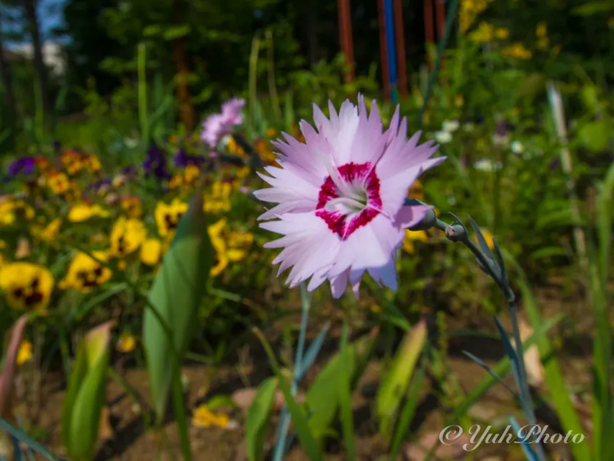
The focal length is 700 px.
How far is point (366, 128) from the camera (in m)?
0.268
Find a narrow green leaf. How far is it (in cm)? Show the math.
Pixel: (399, 375)
Edge pixels: (379, 430), (421, 320)
Apparent size = sqrt((421 - 379)^2 + (430 - 320)^2) = 118 px
Actual size: about 8.1 cm
Distance = focal length * actual size / apparent size = 700 * 8.1 / 118 = 48.1 cm
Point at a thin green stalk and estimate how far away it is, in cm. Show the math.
Pixel: (142, 93)
Edge pixels: (141, 42), (144, 150)
Apparent size = sqrt((144 - 141)^2 + (150 - 42)^2) = 108 px
Actual size: about 12.0 cm
Distance = focal length * actual size / apparent size = 700 * 12.0 / 108 = 77.8 cm
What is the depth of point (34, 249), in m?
0.684
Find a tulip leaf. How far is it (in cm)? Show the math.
Pixel: (177, 302)
Edge pixels: (157, 417), (201, 197)
Apparent size = sqrt((201 - 157)^2 + (417 - 197)^2) = 224 px
Actual size: about 15.2 cm
Distance = focal length * actual size / apparent size = 700 * 15.2 / 224 = 47.5 cm
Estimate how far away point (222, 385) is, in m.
0.584
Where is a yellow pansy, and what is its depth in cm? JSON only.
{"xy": [25, 285], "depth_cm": 55.7}
